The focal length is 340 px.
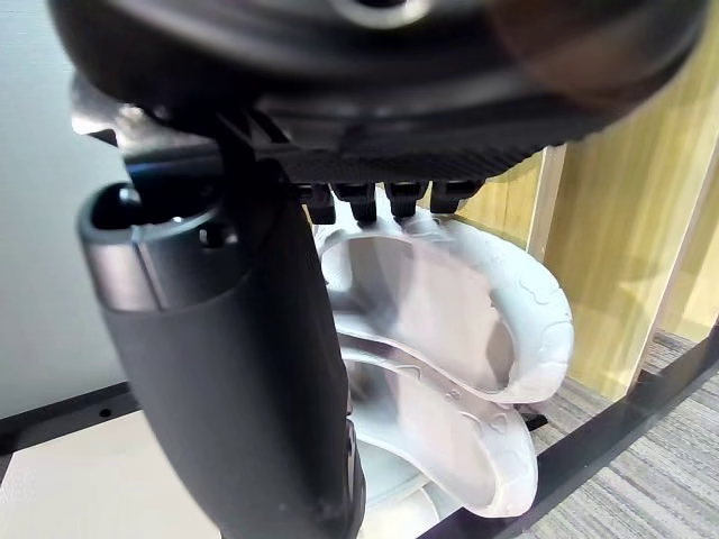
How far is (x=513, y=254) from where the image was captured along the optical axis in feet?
0.428

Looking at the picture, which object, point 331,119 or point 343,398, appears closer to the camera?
point 331,119

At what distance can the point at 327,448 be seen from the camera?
0.241 feet

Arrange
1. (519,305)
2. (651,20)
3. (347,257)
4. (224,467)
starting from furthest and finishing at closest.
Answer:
1. (347,257)
2. (519,305)
3. (224,467)
4. (651,20)

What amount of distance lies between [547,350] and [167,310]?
12.6cm

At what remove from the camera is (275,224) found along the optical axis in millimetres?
60

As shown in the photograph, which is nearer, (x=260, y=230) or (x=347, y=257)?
(x=260, y=230)

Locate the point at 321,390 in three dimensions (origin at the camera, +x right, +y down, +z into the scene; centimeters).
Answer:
(-0.9, 2.5, 7.1)

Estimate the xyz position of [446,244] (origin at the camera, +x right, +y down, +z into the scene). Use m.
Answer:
(0.031, -0.011, 0.132)

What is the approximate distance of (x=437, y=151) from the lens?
0.055 m

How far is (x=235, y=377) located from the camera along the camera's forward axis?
5.7cm

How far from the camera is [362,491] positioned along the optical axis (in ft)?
0.333

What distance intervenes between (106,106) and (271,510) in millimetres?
78

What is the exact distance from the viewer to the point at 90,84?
4.8 centimetres

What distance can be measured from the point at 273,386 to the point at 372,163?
0.044m

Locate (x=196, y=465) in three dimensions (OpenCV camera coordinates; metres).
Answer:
(-0.032, 0.036, 0.063)

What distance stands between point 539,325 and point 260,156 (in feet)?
0.377

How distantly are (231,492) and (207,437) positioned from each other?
0.014 m

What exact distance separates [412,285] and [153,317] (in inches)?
4.60

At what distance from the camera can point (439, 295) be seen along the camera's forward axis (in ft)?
0.483

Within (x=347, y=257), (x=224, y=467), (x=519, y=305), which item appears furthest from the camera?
(x=347, y=257)

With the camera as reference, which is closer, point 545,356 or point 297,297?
point 297,297

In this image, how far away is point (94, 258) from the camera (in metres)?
0.049
